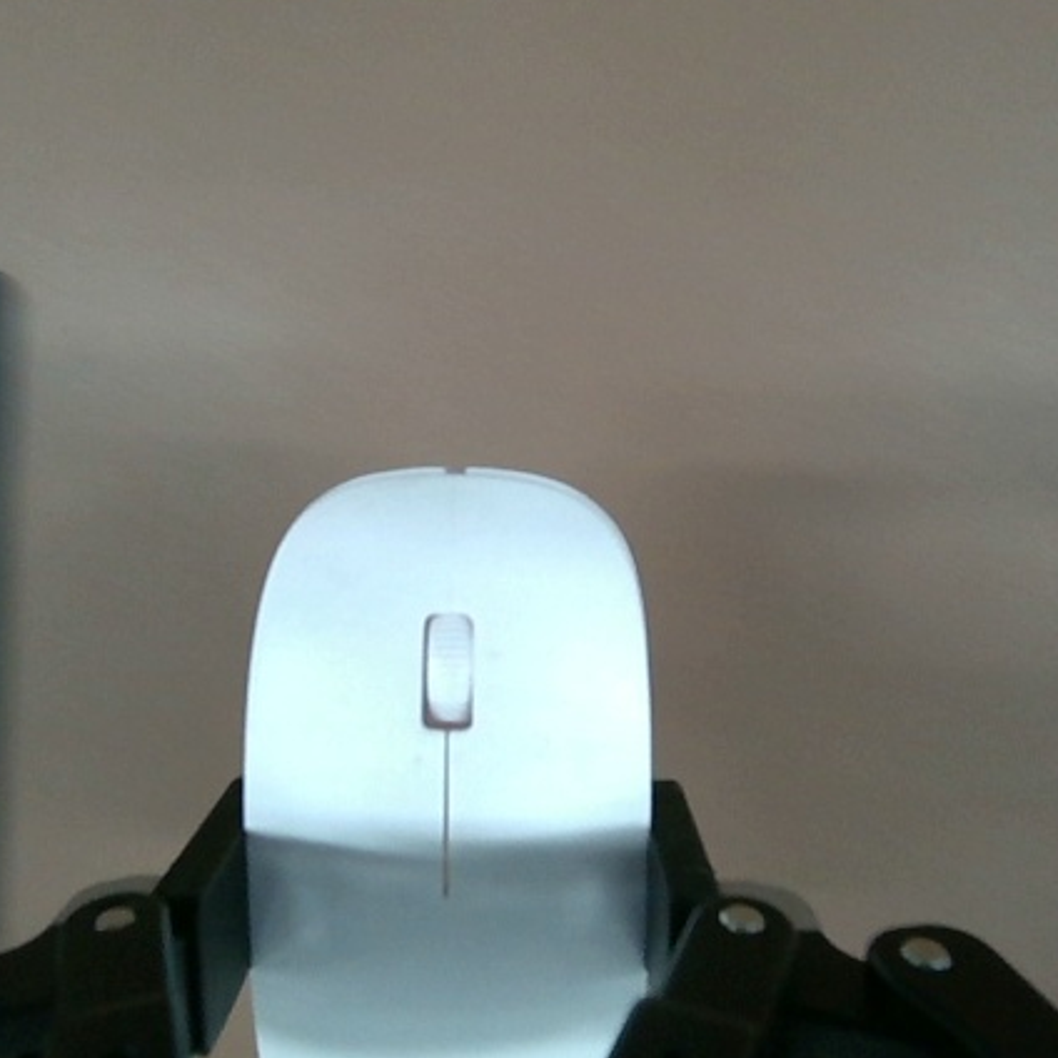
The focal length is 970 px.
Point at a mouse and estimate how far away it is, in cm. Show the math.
Pixel: (447, 749)
Endpoints: (245, 773), (650, 773)
Size in the image = 650 - 245 = 405 px
Actual size ≈ 5.4 cm
Distance from the camera = focal length × actual size / size in the image = 970 × 5.4 / 405 = 12.9 cm
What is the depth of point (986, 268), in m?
0.251
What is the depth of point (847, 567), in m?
0.261
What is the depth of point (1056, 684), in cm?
26.0
